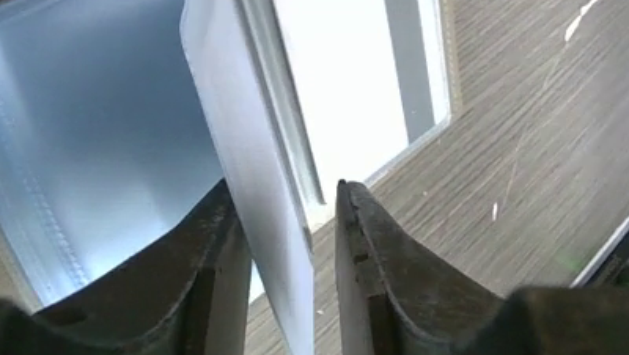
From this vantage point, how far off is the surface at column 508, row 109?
0.267 meters.
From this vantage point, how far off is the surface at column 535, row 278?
0.335 meters.
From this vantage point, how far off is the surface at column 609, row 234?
0.389 meters.
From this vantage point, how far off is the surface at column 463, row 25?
0.228 meters.
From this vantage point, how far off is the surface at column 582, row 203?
0.348 meters.
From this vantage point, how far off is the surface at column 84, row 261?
0.143 meters.
